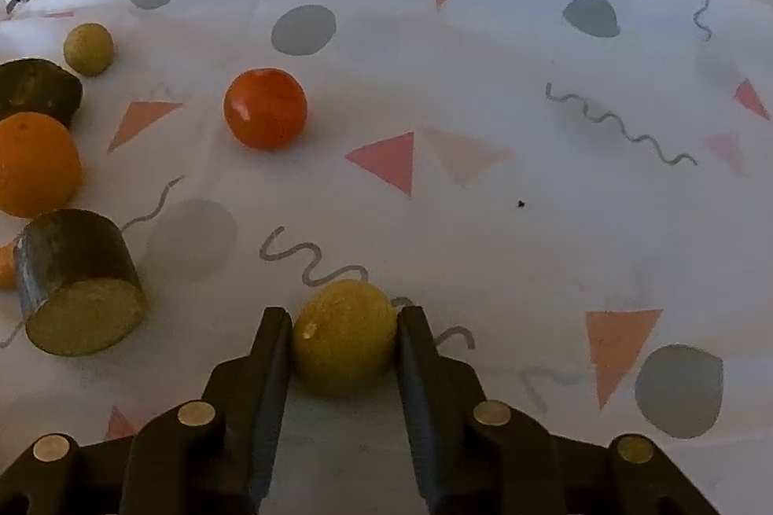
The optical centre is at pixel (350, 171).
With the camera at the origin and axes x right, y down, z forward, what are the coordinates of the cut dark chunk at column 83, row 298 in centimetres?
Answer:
(-6.5, 2.7, 10.8)
